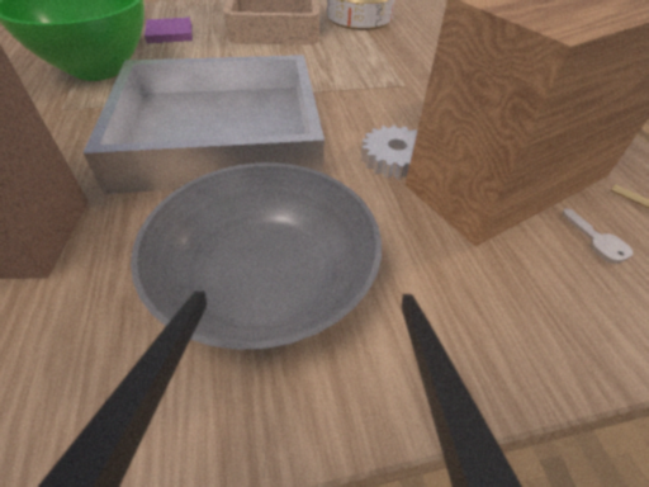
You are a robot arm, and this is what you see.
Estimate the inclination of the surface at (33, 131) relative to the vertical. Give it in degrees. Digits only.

0

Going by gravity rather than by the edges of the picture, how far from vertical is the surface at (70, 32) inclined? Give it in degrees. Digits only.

9

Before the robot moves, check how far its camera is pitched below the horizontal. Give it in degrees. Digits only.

48

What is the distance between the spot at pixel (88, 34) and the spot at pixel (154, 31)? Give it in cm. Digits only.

14.1

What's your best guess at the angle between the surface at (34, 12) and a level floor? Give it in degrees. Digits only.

70

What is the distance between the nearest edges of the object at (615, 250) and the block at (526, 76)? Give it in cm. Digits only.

0.8

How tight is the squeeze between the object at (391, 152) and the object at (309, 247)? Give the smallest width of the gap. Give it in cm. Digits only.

6.0

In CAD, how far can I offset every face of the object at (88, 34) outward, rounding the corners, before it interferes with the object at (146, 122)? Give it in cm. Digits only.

2.2

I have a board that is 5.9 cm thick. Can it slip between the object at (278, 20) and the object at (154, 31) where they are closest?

No.

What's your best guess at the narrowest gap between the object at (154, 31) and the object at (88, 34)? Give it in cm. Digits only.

3.4

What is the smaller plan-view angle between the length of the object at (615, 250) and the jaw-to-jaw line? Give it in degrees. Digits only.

66

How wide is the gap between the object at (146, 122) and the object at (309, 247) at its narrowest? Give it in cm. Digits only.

1.8

